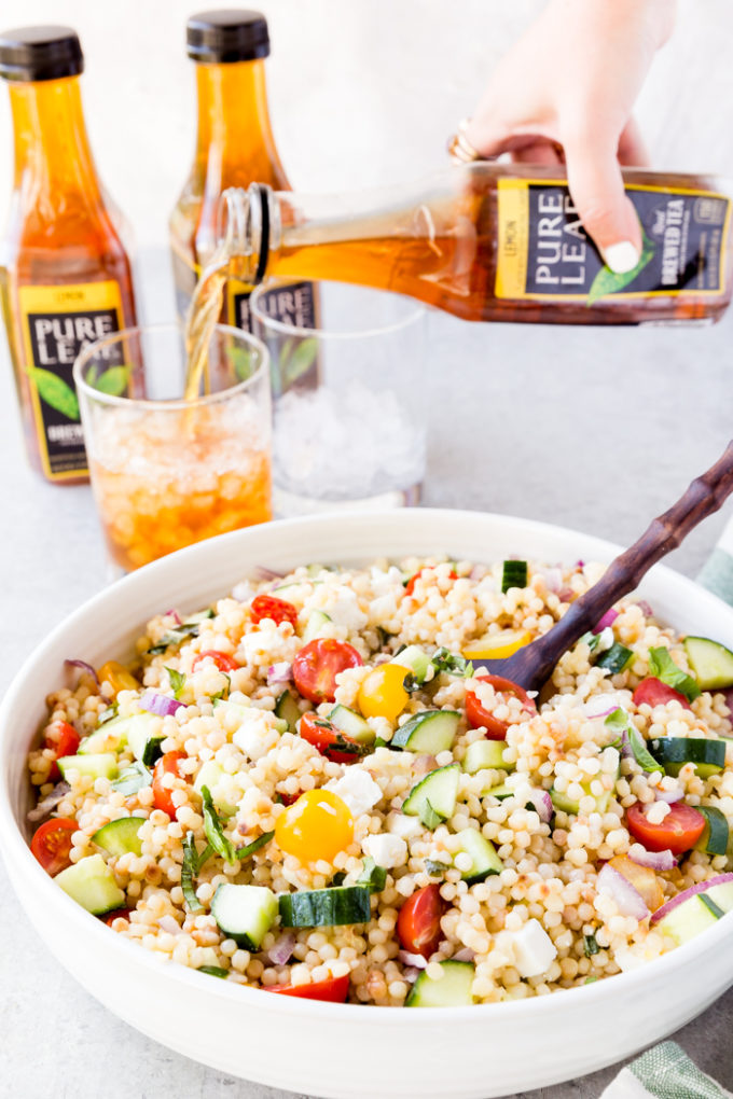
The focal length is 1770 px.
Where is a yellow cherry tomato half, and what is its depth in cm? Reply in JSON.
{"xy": [316, 826], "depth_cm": 57.6}
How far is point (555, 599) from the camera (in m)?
0.688
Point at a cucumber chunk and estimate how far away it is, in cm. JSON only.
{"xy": [326, 907], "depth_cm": 56.1}
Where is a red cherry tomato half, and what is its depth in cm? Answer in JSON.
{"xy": [317, 989], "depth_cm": 54.9}
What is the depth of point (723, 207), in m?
0.787
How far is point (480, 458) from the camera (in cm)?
92.7
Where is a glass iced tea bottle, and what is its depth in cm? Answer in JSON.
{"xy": [230, 156], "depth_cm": 85.7}
